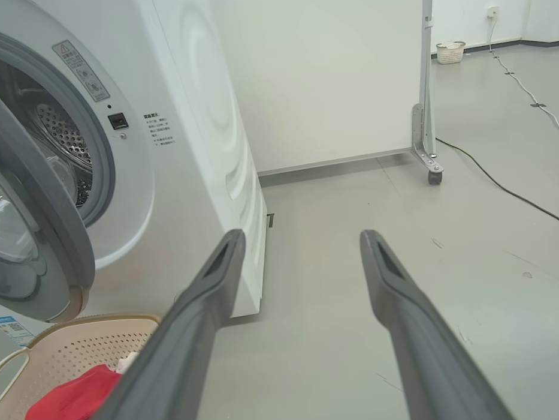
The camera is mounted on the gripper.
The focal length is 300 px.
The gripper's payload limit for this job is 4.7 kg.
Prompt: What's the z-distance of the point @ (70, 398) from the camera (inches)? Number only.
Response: 16.5

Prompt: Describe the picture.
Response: A gripper's two grey fingers reach over a grey floor beside an open white front-loading washing machine, with a basket holding red and white fabric below its door and a white panel on a wheeled stand behind.

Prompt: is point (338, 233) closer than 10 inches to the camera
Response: No

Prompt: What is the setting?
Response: It is an indoor room with a smooth grey floor and white walls.

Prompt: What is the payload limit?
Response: The payload limit is 4.7 kg.

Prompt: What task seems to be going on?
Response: It looks like a laundry task, moving clothes between a basket and a washing machine.

